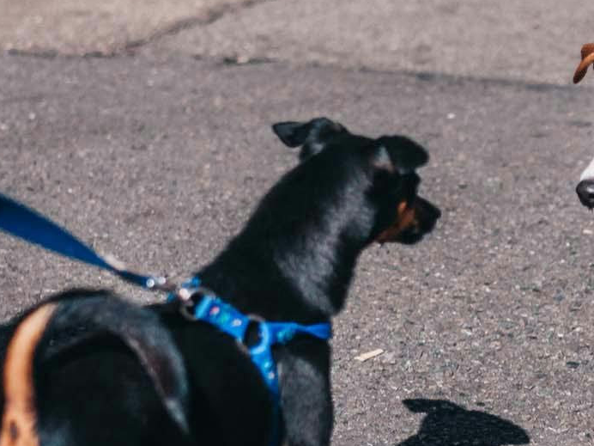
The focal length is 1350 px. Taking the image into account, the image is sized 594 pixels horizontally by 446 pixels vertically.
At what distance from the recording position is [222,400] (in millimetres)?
2306

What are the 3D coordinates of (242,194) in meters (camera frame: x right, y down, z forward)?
(-0.20, -0.10, 5.03)

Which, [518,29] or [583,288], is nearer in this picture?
[583,288]

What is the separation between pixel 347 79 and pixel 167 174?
49.5 inches

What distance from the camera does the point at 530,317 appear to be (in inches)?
157

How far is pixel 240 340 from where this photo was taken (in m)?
2.37

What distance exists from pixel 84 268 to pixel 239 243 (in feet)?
6.72

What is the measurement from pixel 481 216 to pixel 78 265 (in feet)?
4.58

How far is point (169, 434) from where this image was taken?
2.24 m

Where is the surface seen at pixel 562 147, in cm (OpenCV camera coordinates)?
(105, -30, 527)

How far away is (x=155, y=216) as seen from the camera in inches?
194

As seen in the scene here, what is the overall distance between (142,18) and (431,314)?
12.0 ft

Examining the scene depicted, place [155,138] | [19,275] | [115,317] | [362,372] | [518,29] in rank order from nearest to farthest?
[115,317], [362,372], [19,275], [155,138], [518,29]

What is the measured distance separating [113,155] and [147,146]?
0.49 feet

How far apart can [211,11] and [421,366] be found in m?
3.93

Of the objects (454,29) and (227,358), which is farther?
(454,29)

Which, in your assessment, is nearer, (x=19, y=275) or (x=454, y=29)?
(x=19, y=275)

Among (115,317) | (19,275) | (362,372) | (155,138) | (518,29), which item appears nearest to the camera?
(115,317)

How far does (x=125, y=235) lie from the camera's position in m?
4.76

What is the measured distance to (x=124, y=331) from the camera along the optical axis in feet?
7.29

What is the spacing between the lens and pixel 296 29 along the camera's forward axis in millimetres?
6960

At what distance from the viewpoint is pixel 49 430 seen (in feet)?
6.95

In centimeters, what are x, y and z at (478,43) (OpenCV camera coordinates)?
(89, -88, 660)
